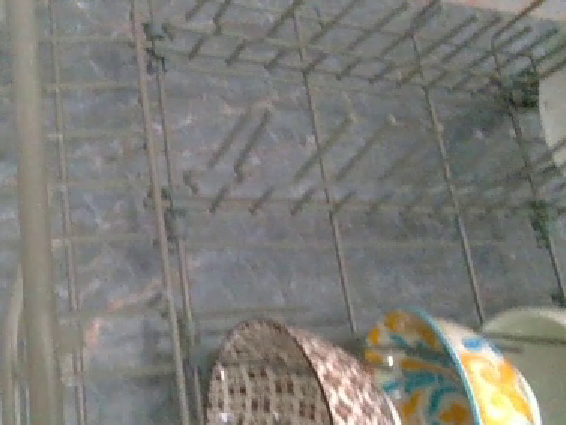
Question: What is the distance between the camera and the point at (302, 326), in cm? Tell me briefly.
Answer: Maybe 38.8 cm.

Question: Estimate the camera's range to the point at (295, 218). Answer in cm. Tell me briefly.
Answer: 41.8 cm, roughly.

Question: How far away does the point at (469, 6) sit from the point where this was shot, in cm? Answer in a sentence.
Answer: It's roughly 62.0 cm from the lens.

